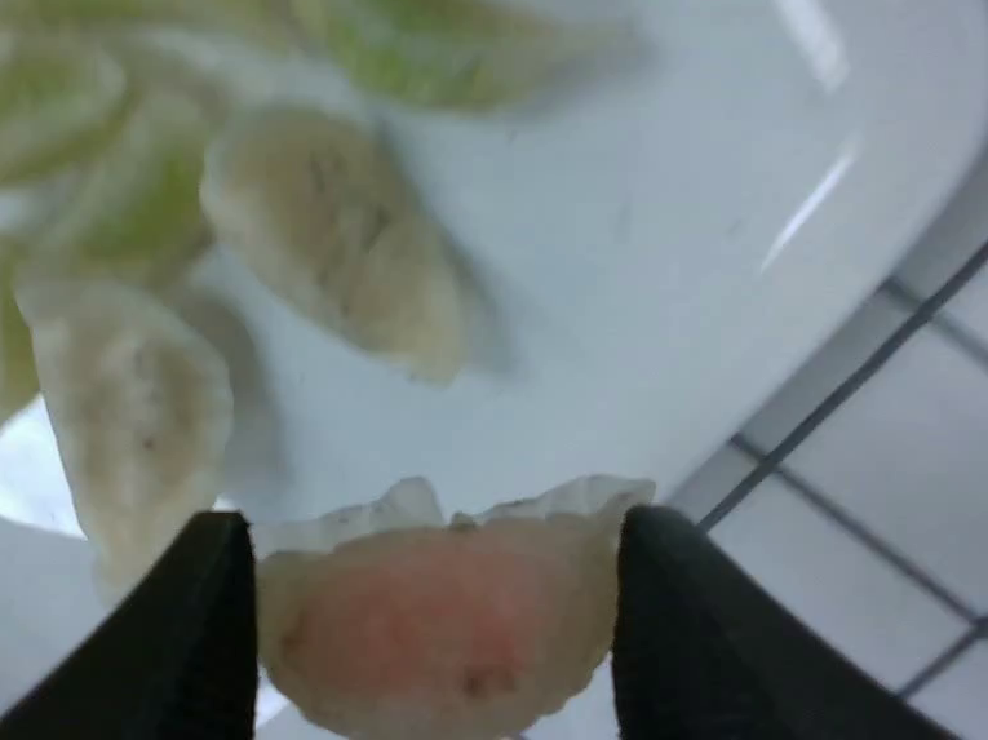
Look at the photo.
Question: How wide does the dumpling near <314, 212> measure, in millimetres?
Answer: about 31 mm

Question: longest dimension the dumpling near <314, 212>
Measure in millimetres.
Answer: about 60 mm

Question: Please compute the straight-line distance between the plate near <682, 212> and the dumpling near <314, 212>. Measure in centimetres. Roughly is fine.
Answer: about 7 cm

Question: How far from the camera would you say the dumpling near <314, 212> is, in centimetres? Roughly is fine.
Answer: about 21 cm

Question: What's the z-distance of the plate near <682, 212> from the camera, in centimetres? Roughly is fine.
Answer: about 21 cm

